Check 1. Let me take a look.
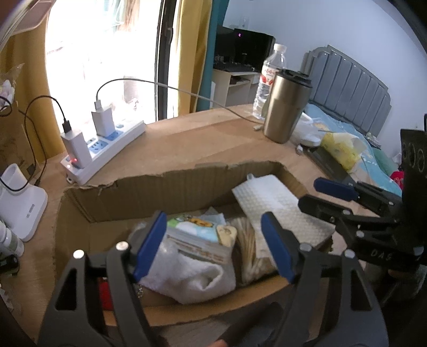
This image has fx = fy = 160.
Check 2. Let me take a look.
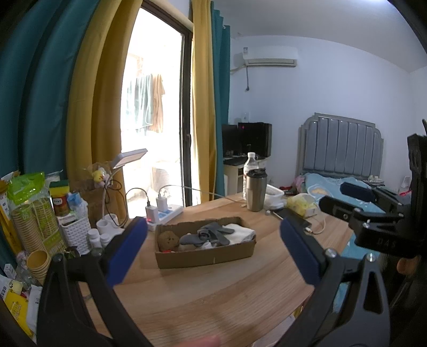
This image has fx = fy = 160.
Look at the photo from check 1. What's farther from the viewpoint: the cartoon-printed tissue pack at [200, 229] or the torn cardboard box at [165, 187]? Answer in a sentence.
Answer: I think the torn cardboard box.
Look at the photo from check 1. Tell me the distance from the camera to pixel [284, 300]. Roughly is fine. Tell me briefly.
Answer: Roughly 13 centimeters.
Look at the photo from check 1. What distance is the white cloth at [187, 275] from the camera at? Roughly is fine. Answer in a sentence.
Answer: That's 11 centimeters.
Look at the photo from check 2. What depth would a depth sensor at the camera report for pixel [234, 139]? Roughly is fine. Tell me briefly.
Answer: Depth: 203 centimeters.
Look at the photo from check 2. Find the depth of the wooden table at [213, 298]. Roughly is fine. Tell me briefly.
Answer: 27 centimeters or so.
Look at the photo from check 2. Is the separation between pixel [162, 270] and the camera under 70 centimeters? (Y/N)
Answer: Y
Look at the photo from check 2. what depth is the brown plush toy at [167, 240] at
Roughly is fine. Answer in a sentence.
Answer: That's 42 centimeters.
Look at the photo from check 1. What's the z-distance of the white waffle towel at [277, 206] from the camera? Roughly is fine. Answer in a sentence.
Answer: It's roughly 15 centimeters from the lens.
